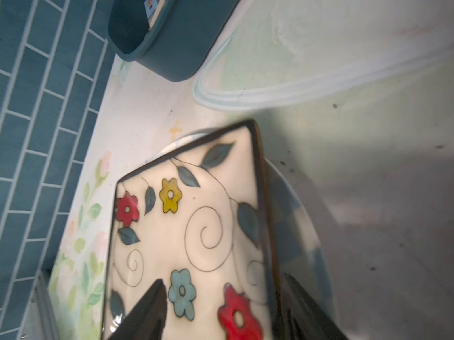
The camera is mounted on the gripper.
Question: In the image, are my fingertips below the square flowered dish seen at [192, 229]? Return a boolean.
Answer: true

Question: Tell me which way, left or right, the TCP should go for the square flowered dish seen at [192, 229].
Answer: left

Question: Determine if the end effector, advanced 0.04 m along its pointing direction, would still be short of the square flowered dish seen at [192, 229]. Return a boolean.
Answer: true

